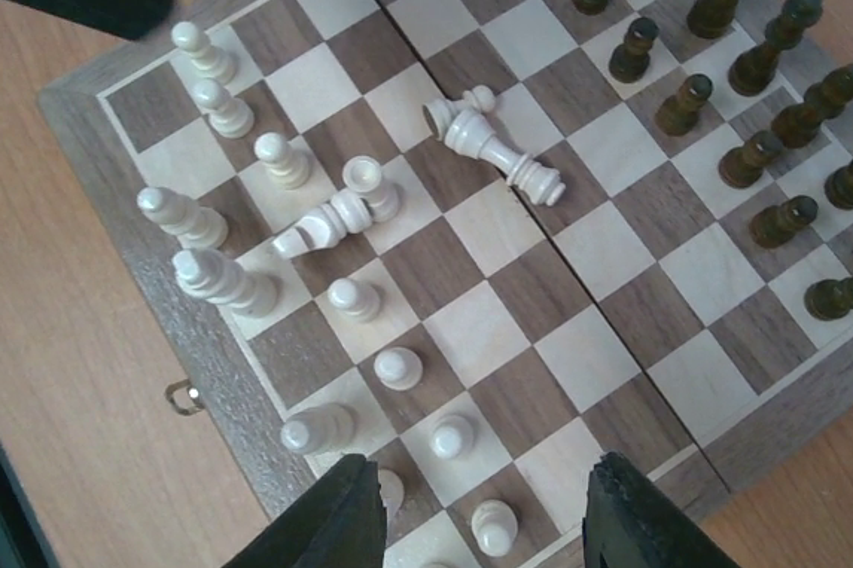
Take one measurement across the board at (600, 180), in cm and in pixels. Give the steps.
Real size ≈ 28.4 cm
Edges: (208, 410), (820, 53)
Size in the image = sqrt((820 - 208)^2 + (410 - 53)^2) = 709 px
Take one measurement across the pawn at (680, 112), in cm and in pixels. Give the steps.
Real size ≈ 2.6 cm
Edges: (663, 130), (710, 82)
Size in the image = sqrt((710 - 663)^2 + (130 - 82)^2) = 67 px
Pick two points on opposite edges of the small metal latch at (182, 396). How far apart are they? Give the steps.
Real size ≈ 1.4 cm
Edges: (175, 382), (191, 414)
Size in the image = sqrt((191 - 175)^2 + (414 - 382)^2) = 36 px
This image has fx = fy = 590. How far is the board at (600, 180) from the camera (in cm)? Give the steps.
Depth = focal length * real size / size in the image = 590 * 28.4 / 709 = 23.6 cm
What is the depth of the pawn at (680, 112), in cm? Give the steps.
Depth = focal length * real size / size in the image = 590 * 2.6 / 67 = 22.9 cm
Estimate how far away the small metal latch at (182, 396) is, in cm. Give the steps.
Depth = focal length * real size / size in the image = 590 * 1.4 / 36 = 22.9 cm
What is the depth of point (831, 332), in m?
0.218
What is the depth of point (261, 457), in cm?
21.3
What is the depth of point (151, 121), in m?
0.239
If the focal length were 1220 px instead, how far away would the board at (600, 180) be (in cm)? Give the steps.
Depth = focal length * real size / size in the image = 1220 * 28.4 / 709 = 48.9 cm
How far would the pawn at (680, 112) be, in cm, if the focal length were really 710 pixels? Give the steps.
Depth = focal length * real size / size in the image = 710 * 2.6 / 67 = 27.6 cm
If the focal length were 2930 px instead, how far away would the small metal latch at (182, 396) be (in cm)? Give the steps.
Depth = focal length * real size / size in the image = 2930 * 1.4 / 36 = 113.9 cm
